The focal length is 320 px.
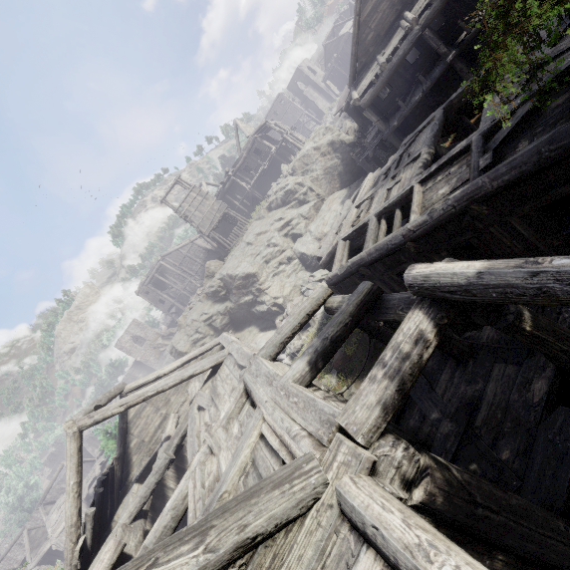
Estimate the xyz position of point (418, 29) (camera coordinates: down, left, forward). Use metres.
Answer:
(-13.21, -6.86, 16.35)

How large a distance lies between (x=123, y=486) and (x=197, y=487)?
1149 centimetres

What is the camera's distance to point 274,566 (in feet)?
9.14

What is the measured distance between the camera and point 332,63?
5501 cm

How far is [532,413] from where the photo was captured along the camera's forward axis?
15.3 feet

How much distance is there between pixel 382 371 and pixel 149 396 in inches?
388

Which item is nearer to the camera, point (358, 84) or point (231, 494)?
point (231, 494)

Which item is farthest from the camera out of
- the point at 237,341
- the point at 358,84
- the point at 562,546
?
the point at 358,84

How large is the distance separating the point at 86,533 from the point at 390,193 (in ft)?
50.9

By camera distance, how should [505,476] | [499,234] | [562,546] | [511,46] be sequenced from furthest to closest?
[499,234] → [511,46] → [505,476] → [562,546]

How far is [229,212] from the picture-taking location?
106ft

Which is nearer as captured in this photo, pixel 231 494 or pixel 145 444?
pixel 231 494

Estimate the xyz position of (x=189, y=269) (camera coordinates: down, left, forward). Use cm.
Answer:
(-250, 1549, 5212)

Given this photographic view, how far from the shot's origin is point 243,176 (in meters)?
38.8

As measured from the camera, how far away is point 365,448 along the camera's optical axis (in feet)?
10.7

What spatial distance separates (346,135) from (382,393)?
3475 cm

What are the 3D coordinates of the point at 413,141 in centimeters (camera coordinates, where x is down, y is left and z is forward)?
(-609, -541, 1338)

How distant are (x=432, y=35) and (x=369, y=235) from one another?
1291cm

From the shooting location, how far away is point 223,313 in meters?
25.4

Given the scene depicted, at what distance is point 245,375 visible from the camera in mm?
7282

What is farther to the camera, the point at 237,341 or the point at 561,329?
the point at 237,341

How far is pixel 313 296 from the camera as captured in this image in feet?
26.2

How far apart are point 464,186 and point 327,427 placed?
22.1 feet
